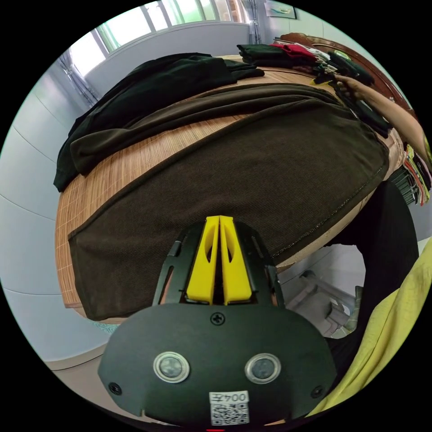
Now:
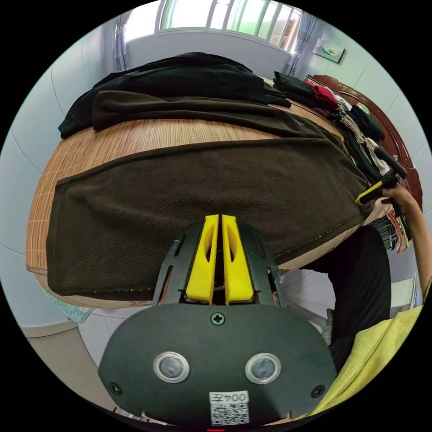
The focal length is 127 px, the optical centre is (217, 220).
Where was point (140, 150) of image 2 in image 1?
[120, 186]
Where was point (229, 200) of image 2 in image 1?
[199, 214]
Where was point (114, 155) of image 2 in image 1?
[103, 196]
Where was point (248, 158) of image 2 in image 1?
[216, 156]
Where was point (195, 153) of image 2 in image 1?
[162, 173]
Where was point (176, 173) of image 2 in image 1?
[149, 201]
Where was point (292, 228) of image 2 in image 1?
[280, 225]
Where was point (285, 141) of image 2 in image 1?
[259, 115]
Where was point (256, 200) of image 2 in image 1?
[229, 204]
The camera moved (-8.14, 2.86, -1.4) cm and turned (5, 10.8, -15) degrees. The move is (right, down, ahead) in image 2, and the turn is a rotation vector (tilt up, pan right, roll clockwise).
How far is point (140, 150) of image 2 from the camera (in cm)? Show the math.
Match in image 1: (120, 186)
Lens distortion: too large to triangulate
Estimated depth ≈ 23.1 cm
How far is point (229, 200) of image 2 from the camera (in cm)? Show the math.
Match in image 1: (199, 214)
Lens distortion: small
Without the rotation = (199, 214) rotated by (-5, -10.8, 15) degrees = (175, 217)
Shift in x = 175 − 229 = -54 px
Pixels from centre = 175 − 217 = -42 px
Depth = (focal length × move right − pixels from centre × move ahead) ÷ shift = (127 × (-8.14) − (-42) × (-1.4)) ÷ (-54) = (-1033.78 − 58.8) ÷ (-54) = -1092.58 ÷ (-54) = 20.2 cm
